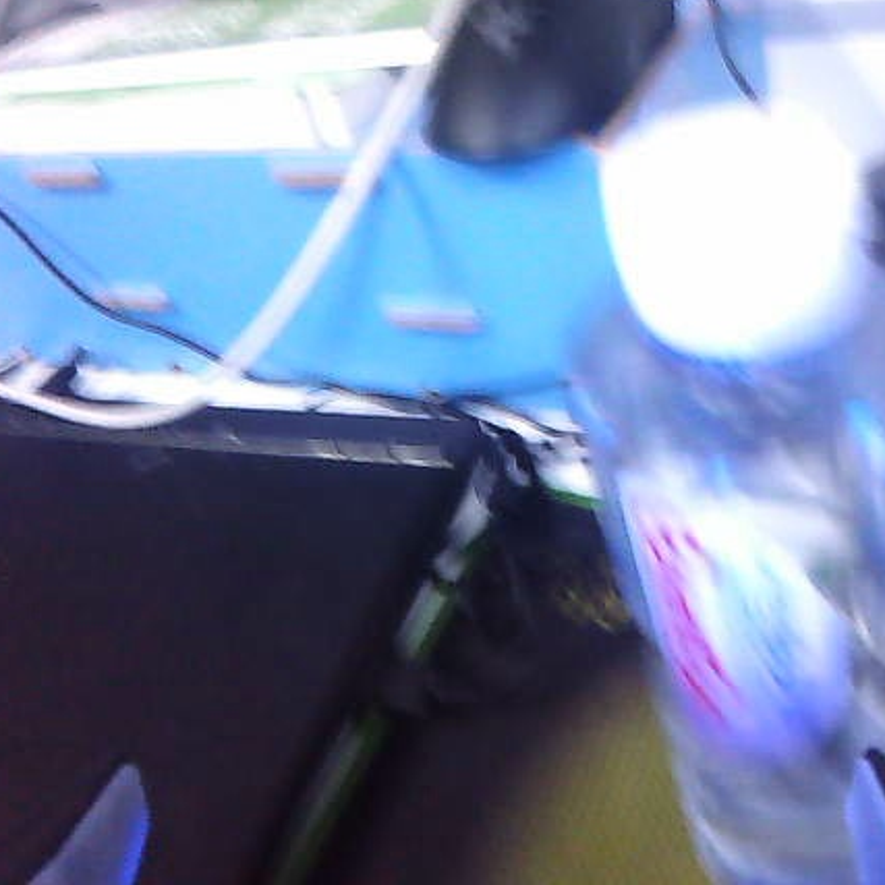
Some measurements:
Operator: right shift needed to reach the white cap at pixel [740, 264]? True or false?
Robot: true
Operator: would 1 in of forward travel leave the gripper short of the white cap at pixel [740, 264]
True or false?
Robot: true
